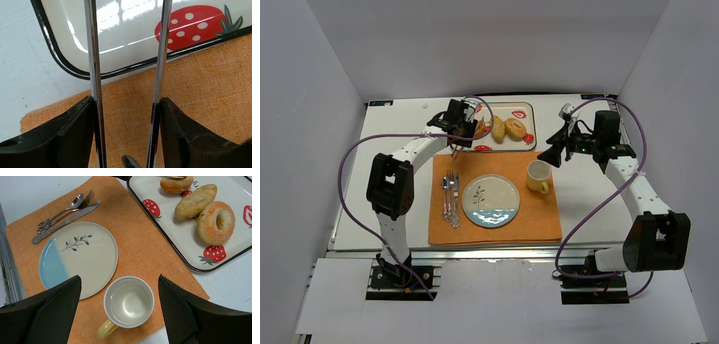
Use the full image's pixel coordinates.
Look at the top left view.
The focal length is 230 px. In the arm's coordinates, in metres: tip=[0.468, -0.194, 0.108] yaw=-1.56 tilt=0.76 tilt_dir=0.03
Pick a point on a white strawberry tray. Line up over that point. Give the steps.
White strawberry tray: at (128, 20)
Spot straight below the gripper: (132, 83)
Error right in the image ≈ -0.004 m
Error up in the image ≈ 0.060 m
Image right, in the arm's axes = (cos(yaw), sin(yaw)) = (cos(-1.56), sin(-1.56)) = (0.011, -1.000)
Image up, in the arm's axes = (-sin(yaw), cos(yaw)) = (1.000, 0.011)
Move = error right · image right + error up · image up = -0.004 · (0.011, -1.000) + 0.060 · (1.000, 0.011) = (0.060, 0.005) m
Goal = tip + move = (0.468, -0.194) + (0.060, 0.005) = (0.528, -0.189) m
Distance to move = √(0.060² + 0.005²) = 0.060 m
Lined up already (within 0.02 m)? 0.060 ≥ 0.02, so no
